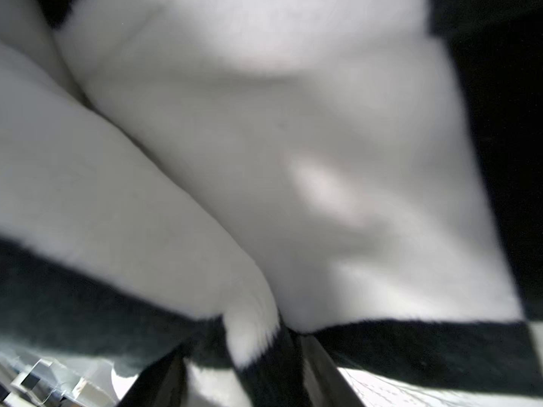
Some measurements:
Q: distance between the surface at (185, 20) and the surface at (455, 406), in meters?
Looks like 0.237 m.
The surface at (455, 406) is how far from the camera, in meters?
About 0.170 m from the camera.
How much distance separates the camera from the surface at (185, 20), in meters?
Around 0.065 m.
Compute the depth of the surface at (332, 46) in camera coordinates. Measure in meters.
Maybe 0.061 m.
